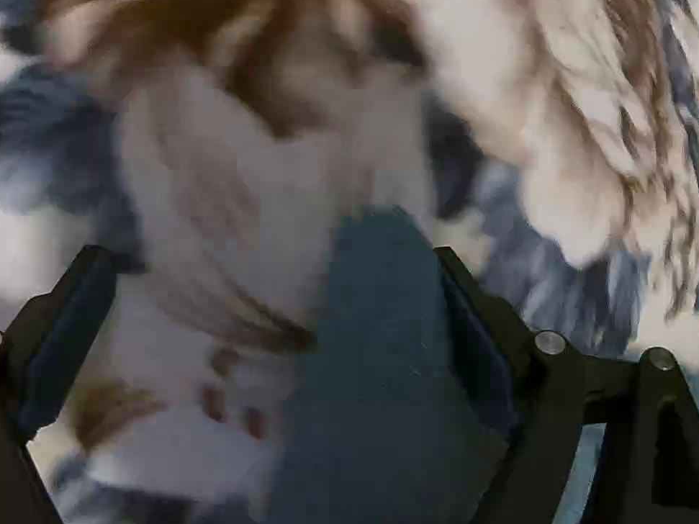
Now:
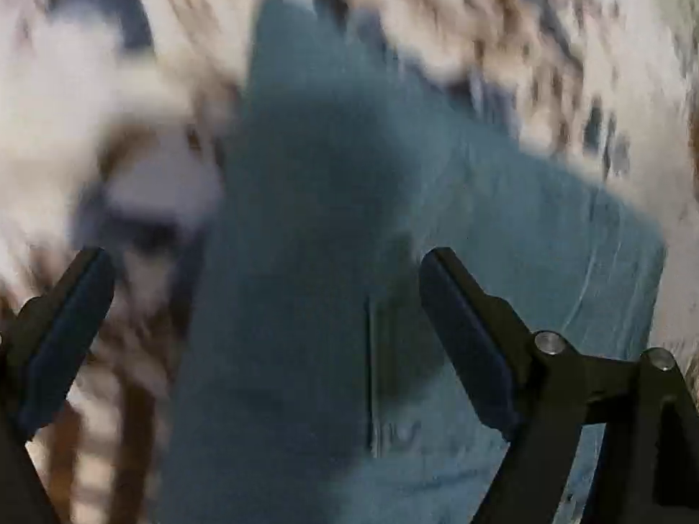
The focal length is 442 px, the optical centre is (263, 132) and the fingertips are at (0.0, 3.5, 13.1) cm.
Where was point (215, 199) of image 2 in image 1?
[242, 471]
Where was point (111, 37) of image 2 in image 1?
[69, 227]
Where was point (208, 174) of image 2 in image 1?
[234, 442]
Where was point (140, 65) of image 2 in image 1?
[120, 279]
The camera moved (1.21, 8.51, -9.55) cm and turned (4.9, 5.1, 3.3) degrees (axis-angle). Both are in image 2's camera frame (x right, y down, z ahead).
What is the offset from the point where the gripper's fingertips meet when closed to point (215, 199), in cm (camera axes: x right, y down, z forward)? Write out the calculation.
Same point in image 1: (242, 471)
Lens distortion: too large to triangulate
Estimated depth: about 19.0 cm
Right of the camera = (x - centre x) * depth / focal length = (215 - 263) * 19.0 / 442 = -2.1 cm
Down from the camera = (y - centre y) * depth / focal length = (199 - 132) * 19.0 / 442 = 2.9 cm
From the fingertips = (right, down, depth) - fingertips = (-2.1, 2.9, 19.0) - (0.0, 3.5, 13.1) = (-2.1, -0.6, 5.9) cm
Between the fingers? no
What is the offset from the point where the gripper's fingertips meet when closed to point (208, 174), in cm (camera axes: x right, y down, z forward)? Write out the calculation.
Same point in image 1: (234, 442)
Lens distortion: too large to triangulate
Estimated depth: about 19.2 cm
Right of the camera = (x - centre x) * depth / focal length = (208 - 263) * 19.2 / 442 = -2.4 cm
Down from the camera = (y - centre y) * depth / focal length = (174 - 132) * 19.2 / 442 = 1.8 cm
From the fingertips = (right, down, depth) - fingertips = (-2.4, 1.8, 19.2) - (0.0, 3.5, 13.1) = (-2.4, -1.7, 6.1) cm
Between the fingers? no
